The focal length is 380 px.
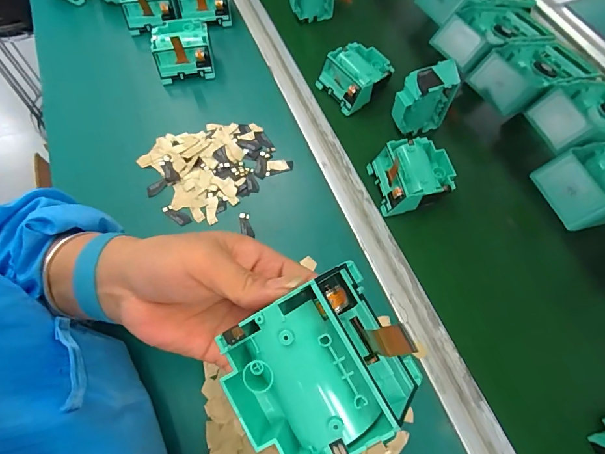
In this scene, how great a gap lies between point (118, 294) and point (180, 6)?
486mm

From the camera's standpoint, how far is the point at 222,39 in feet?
1.92

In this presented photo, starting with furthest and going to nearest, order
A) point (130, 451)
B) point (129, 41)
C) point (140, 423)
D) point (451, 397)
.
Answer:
point (129, 41)
point (451, 397)
point (140, 423)
point (130, 451)

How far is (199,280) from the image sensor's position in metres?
0.20

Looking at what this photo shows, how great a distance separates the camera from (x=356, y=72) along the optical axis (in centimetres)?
48.4

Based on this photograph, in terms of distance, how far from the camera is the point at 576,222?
0.40m

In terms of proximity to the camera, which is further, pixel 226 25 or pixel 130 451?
pixel 226 25

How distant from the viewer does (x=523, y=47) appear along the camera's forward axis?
51.7 cm

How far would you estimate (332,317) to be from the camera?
0.17 metres

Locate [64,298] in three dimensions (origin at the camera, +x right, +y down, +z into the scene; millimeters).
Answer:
(-155, 47, 247)

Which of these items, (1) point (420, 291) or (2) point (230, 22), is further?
(2) point (230, 22)

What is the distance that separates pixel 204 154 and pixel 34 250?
0.768 feet

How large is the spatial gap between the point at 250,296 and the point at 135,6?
0.53m

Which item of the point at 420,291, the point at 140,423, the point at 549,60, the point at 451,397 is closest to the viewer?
the point at 140,423

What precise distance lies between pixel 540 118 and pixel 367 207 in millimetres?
245

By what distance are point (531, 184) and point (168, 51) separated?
0.47 meters

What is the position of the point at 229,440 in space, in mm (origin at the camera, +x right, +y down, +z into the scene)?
(-61, 179, 317)

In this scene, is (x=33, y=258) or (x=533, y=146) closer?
(x=33, y=258)

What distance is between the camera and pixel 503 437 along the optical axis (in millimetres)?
327

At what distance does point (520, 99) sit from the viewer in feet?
1.54

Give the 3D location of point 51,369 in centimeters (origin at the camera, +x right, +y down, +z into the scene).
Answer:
(-14.0, 7.9, 21.1)

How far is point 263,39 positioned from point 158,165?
25.0 cm

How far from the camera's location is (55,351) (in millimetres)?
215
